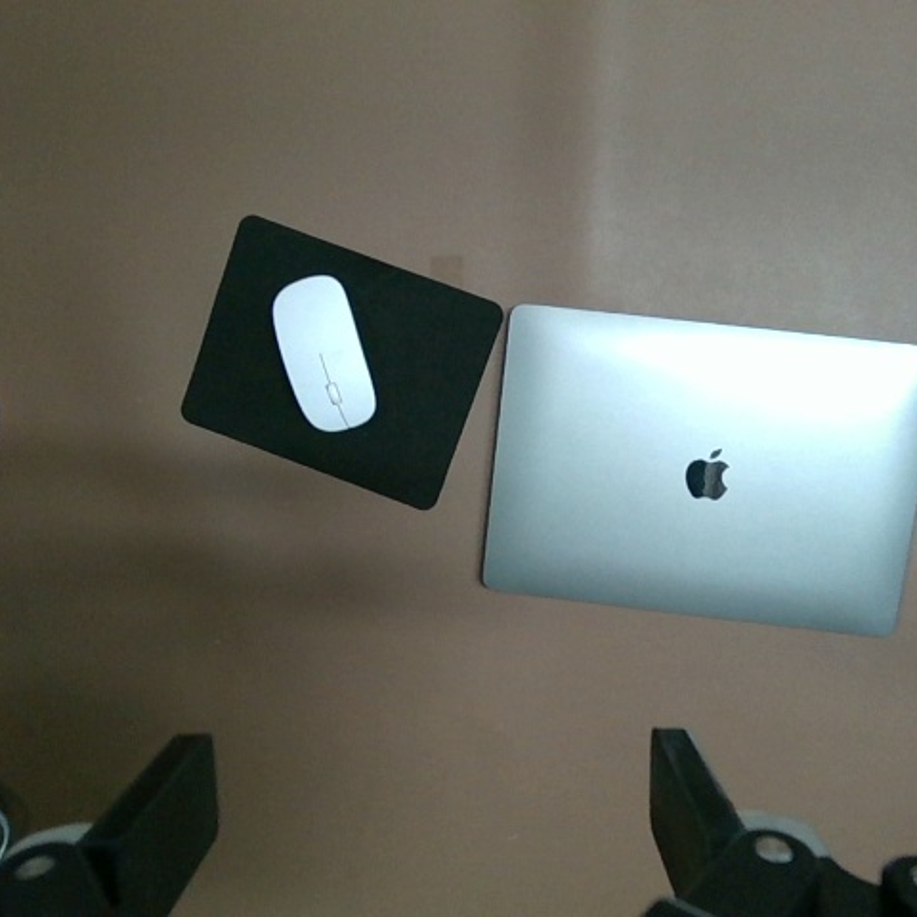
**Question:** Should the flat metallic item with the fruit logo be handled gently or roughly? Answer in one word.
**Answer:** Gently

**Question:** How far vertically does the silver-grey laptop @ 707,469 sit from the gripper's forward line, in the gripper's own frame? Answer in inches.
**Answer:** 1.1 inches up

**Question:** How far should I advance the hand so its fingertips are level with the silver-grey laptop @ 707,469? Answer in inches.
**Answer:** About 14.6 inches

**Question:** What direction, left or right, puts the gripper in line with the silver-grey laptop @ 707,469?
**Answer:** Right

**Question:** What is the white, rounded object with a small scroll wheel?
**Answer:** A computer mouse

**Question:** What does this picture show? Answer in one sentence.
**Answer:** A closed silver laptop lies on a brown surface beside a white mouse resting on a black mouse pad, with black gripper fingers at the bottom edge.

